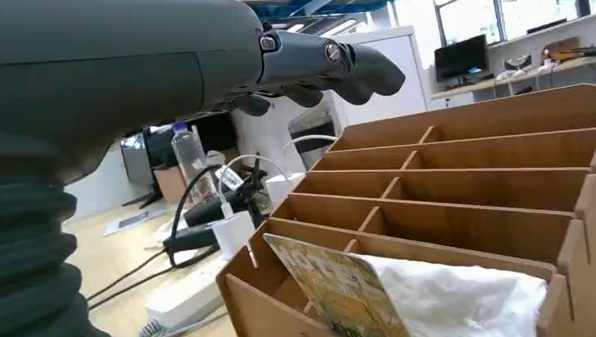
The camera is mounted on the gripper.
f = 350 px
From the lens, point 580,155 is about 16.5 centimetres away.
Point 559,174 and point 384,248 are 9.1 centimetres apart.
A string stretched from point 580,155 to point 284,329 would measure 18.1 centimetres.
